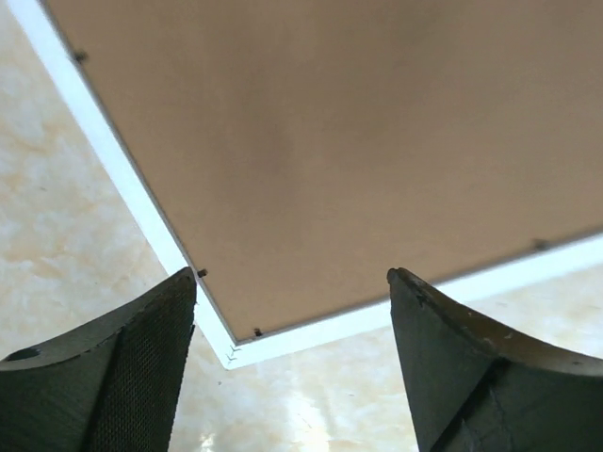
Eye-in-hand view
Q: i need the depth for pixel (61, 359)
A: about 7 cm
Q: How far away does pixel (308, 118) sit from the point where this was shot?
A: about 23 cm
Q: How far away does pixel (0, 283) sit from the point where this was shot?
A: about 32 cm
Q: What distance is pixel (489, 26) from the camera at?
A: about 20 cm
